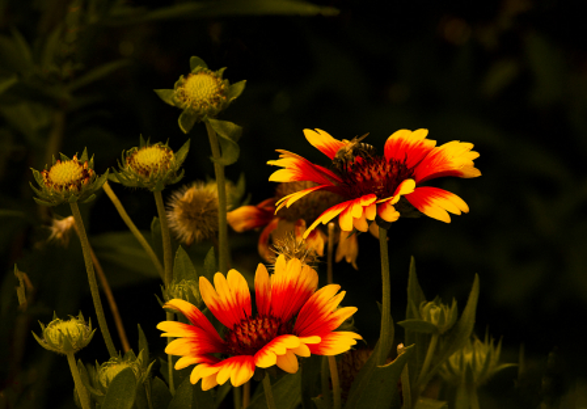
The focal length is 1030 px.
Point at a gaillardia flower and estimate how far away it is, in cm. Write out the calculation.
Position in the image: (379, 177)
Edges: (271, 180), (478, 175)
Size in the image = sqrt((478 - 271)^2 + (180 - 175)^2) = 207 px
True size ≈ 7.0 cm
Depth = focal length * true size / size in the image = 1030 * 7.0 / 207 = 34.8 cm
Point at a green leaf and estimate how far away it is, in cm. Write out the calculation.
Position in the image: (456, 332)
Edges: (422, 386), (478, 277)
Size in the image = sqrt((478 - 422)^2 + (386 - 277)^2) = 123 px
True size ≈ 4.2 cm
Depth = focal length * true size / size in the image = 1030 * 4.2 / 123 = 35.2 cm
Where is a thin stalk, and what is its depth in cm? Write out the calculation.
Position in the image: (167, 272)
Edges: (159, 190), (172, 395)
Size in the image = sqrt((172 - 159)^2 + (395 - 190)^2) = 205 px
True size ≈ 6.6 cm
Depth = focal length * true size / size in the image = 1030 * 6.6 / 205 = 33.2 cm
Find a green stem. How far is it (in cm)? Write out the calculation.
Position in the image: (220, 201)
Edges: (207, 122), (226, 273)
Size in the image = sqrt((226 - 207)^2 + (273 - 122)^2) = 152 px
True size ≈ 5.1 cm
Depth = focal length * true size / size in the image = 1030 * 5.1 / 152 = 34.6 cm
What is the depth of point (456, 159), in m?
0.324
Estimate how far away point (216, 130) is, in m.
0.332
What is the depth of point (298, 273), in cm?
31.5
